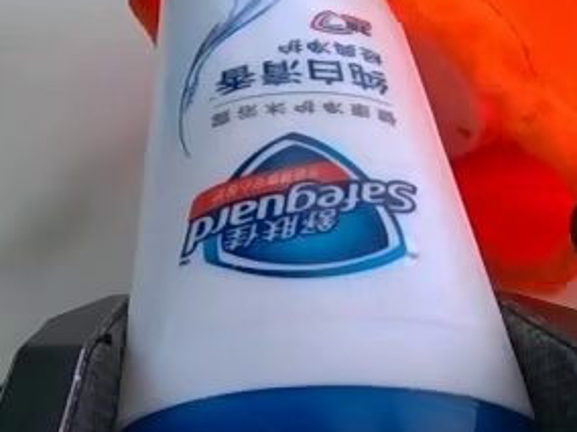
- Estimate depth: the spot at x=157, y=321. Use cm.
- Estimated at 7.9 cm.
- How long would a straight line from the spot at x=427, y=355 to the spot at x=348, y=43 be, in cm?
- roughly 5.1 cm
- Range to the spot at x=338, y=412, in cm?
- The depth is 6.8 cm.
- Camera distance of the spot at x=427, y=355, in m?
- Roughly 0.073 m from the viewpoint.
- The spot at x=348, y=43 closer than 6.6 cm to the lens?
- No
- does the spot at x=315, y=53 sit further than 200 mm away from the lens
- No
